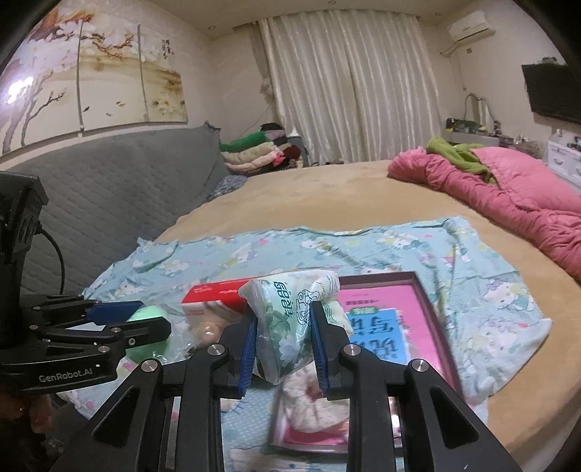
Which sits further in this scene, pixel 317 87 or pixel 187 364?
pixel 317 87

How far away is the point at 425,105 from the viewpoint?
2.29 meters

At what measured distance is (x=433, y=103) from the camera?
2.24 m

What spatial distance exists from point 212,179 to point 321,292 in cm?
171.7

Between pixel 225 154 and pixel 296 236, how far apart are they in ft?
5.28

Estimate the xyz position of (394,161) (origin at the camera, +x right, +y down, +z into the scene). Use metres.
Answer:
(0.567, -0.413, 1.093)

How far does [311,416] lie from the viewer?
0.594ft

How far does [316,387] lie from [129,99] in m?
1.74

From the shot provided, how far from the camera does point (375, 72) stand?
7.186ft

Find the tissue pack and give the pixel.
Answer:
(291, 320)

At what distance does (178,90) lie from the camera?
1561 mm

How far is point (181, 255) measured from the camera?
71.2cm

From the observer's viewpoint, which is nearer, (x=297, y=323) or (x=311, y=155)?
(x=297, y=323)

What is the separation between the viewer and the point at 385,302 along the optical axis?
1.193ft

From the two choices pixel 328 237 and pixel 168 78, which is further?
pixel 168 78

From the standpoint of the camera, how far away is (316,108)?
2515mm

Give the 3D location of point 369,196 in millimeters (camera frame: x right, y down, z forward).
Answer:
(340, -173, 913)

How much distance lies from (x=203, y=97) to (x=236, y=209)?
1868 mm
